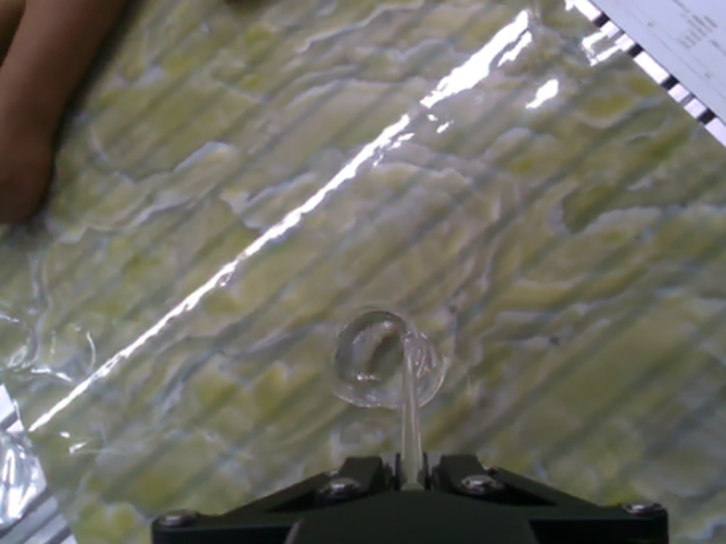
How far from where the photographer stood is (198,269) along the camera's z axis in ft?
2.122

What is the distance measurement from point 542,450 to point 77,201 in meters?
0.489

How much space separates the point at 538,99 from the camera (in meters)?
0.572

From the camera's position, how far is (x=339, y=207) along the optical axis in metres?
0.612

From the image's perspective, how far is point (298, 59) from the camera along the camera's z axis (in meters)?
0.665

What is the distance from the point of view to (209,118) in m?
0.683

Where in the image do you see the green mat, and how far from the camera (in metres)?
(612, 306), 0.513 metres

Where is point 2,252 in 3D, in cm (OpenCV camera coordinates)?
(-34.6, -1.9, 73.0)

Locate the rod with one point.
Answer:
[409,415]

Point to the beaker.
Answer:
(379, 361)

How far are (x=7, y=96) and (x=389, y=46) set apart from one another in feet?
1.173

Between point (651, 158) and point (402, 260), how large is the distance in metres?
0.208

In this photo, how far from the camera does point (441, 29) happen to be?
619 mm

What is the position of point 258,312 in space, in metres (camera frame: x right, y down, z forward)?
(-0.087, 0.034, 0.615)

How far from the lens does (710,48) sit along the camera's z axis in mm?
532

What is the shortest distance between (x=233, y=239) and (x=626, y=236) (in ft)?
1.088

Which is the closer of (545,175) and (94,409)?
(545,175)

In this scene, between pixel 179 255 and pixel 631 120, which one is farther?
pixel 179 255

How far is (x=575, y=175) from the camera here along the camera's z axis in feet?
1.791

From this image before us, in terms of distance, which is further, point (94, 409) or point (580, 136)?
point (94, 409)
